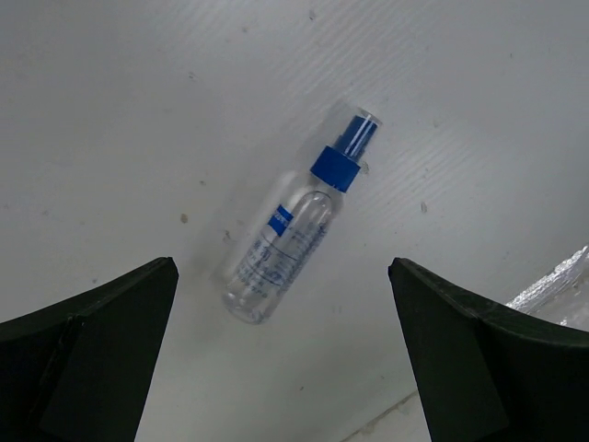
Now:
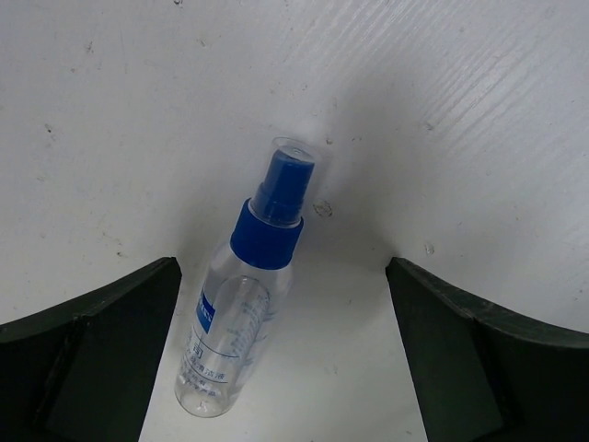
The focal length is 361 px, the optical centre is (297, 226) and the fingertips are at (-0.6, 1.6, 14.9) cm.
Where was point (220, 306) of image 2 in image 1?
[296, 213]
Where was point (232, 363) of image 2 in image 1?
[291, 265]
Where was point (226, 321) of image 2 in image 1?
[298, 227]
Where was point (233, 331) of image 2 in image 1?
[301, 234]
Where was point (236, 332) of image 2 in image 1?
[303, 236]
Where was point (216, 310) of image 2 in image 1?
[294, 217]
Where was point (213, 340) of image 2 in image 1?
[283, 242]
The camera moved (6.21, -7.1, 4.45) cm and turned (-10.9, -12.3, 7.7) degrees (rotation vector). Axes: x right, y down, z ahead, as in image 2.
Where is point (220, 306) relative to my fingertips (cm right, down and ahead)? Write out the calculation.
In image 1: (296, 213)
Lens distortion: small
Without the rotation = (296, 213) rotated by (10.9, 12.3, -7.7) degrees = (369, 137)
Shift in y = 137 - 306 = -169 px
Pixels from centre = 137 - 226 = -89 px
Depth = (focal length * move down - pixels from centre * move ahead) / shift = (361 * (-7.1) - (-89) * 4.45) / (-169) = (-2563.1 - (-396.05)) / (-169) = -2167.05 / (-169) = 12.8 cm
Right of the camera = (x - centre x) * depth / focal length = (220 - 297) * 12.8 / 361 = -2.7 cm
Down from the camera = (y - centre y) * depth / focal length = (306 - 226) * 12.8 / 361 = 2.8 cm
From the fingertips = (right, down, depth) - fingertips = (-2.7, 2.8, 12.8) - (-0.6, 1.6, 14.9) = (-2.1, 1.2, -2.1) cm
Would closing now pinch that exact spot? maybe
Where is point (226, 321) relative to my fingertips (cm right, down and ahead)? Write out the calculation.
In image 1: (298, 227)
Lens distortion: small
Without the rotation = (298, 227) rotated by (10.9, 12.3, -7.7) degrees = (373, 151)
Shift in y = 151 - 321 = -170 px
Pixels from centre = 151 - 226 = -75 px
Depth = (focal length * move down - pixels from centre * move ahead) / shift = (361 * (-7.1) - (-75) * 4.45) / (-170) = (-2563.1 - (-333.75)) / (-170) = -2229.35 / (-170) = 13.1 cm
Right of the camera = (x - centre x) * depth / focal length = (226 - 297) * 13.1 / 361 = -2.6 cm
Down from the camera = (y - centre y) * depth / focal length = (321 - 226) * 13.1 / 361 = 3.4 cm
From the fingertips = (right, down, depth) - fingertips = (-2.6, 3.4, 13.1) - (-0.6, 1.6, 14.9) = (-2.0, 1.8, -1.8) cm
Would closing now pinch that exact spot? maybe
